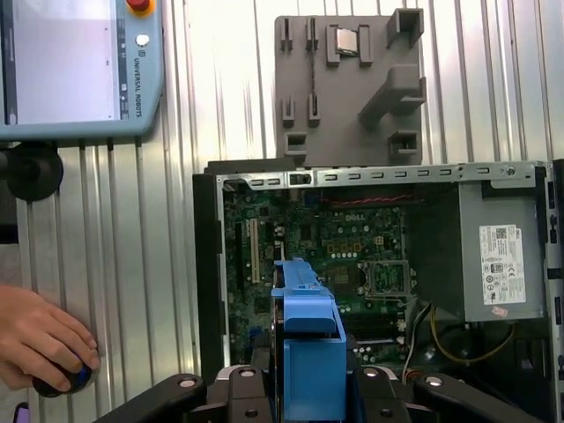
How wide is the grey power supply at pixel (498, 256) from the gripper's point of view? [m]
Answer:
Looks like 0.147 m.
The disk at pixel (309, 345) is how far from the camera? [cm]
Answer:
Around 12.0 cm.
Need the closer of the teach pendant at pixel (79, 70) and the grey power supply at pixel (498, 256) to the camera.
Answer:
the grey power supply
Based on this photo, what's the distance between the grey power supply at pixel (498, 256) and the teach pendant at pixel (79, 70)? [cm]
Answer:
About 55.5 cm apart.
